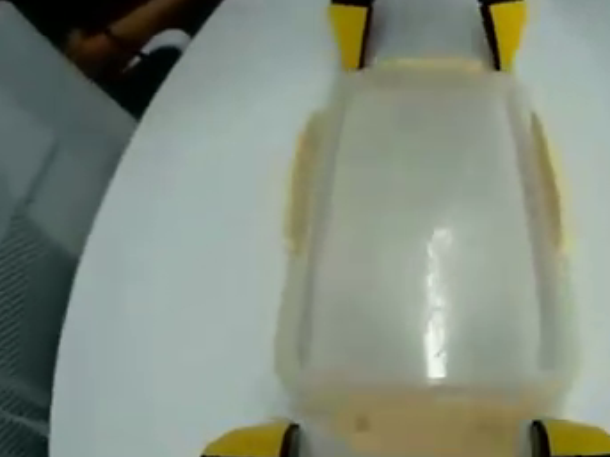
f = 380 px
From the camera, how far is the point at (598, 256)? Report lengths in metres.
Maybe 0.124 m.
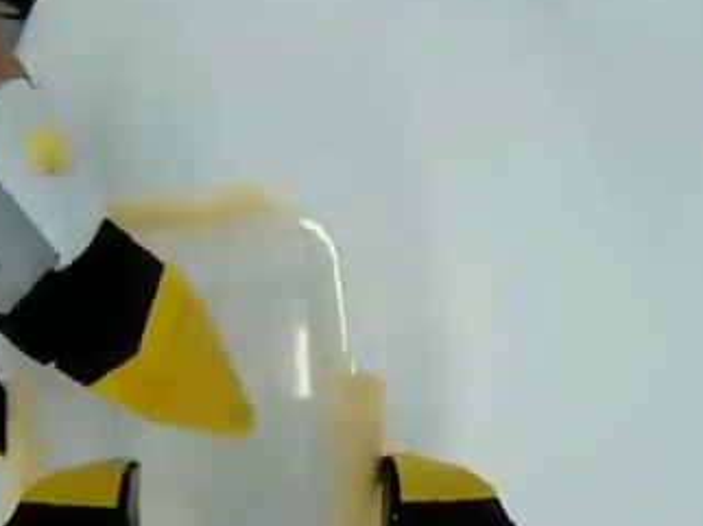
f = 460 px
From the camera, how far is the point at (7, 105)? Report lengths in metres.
Maybe 0.050 m.
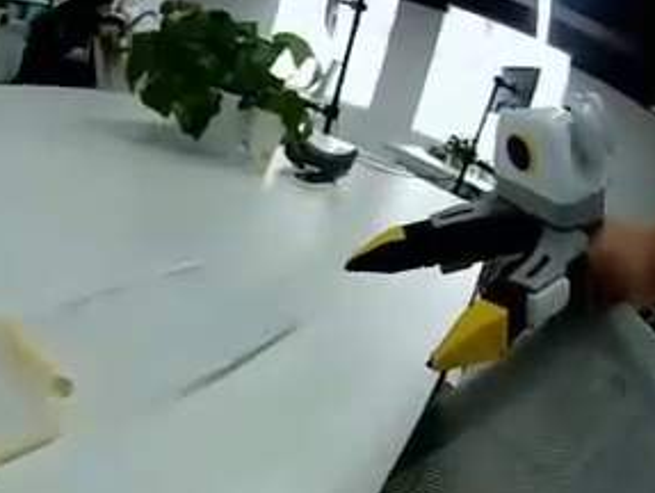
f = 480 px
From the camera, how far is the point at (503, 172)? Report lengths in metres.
Maybe 0.331 m.
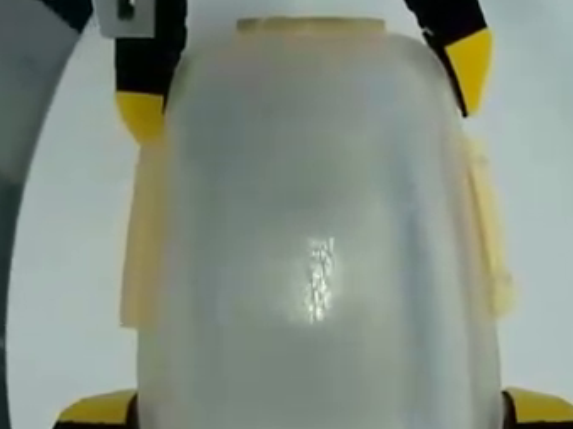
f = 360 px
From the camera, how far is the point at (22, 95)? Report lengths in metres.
Maybe 0.224 m.
